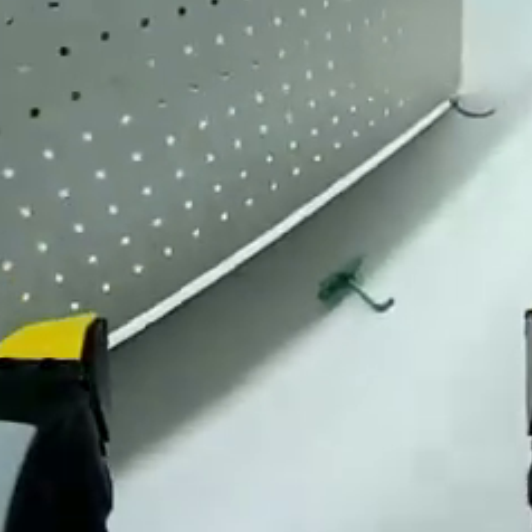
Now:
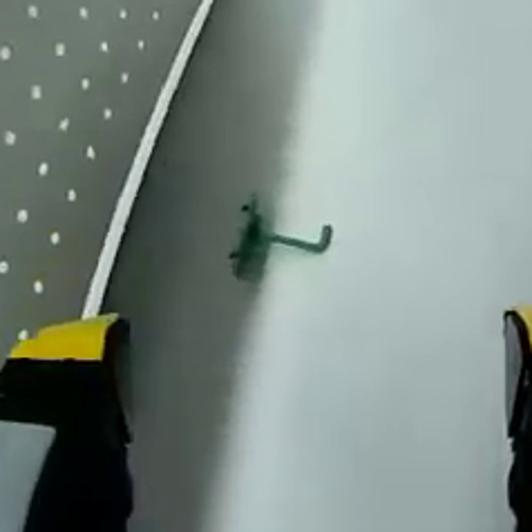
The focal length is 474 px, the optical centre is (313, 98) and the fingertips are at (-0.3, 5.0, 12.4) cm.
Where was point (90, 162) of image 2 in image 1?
[246, 207]
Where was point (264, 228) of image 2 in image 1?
[354, 279]
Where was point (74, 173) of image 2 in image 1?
[232, 206]
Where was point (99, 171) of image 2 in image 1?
[250, 215]
